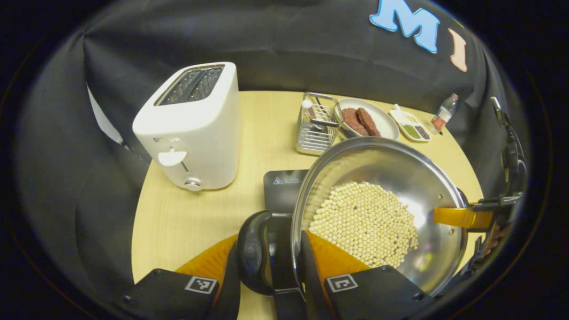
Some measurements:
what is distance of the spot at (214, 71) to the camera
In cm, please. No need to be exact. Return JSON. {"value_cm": 27}
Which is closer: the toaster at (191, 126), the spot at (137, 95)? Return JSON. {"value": "toaster at (191, 126)"}
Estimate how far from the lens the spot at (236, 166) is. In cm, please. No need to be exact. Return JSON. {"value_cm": 30}
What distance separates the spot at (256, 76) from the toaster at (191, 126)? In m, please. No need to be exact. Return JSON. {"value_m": 0.40}
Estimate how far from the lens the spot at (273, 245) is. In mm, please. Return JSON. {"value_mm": 181}
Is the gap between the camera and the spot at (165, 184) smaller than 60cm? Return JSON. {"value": true}
